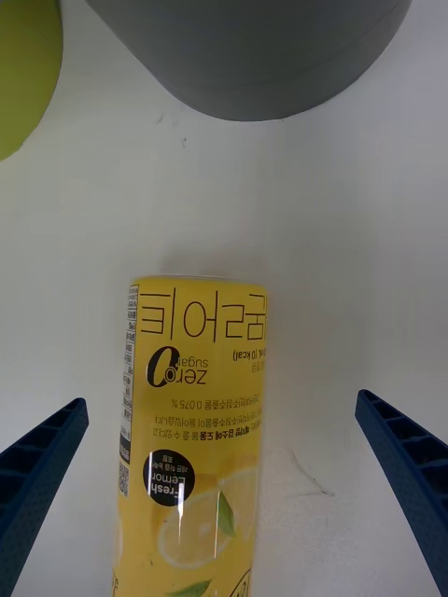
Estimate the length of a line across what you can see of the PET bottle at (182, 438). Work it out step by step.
Actual size ≈ 6.0 cm
Opposite edges: (120, 435), (260, 443)
Size in the image = √((260 − 120)² + (443 − 435)²) = 140 px
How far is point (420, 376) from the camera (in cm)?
17.7
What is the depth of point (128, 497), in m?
0.147
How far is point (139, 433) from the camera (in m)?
0.146
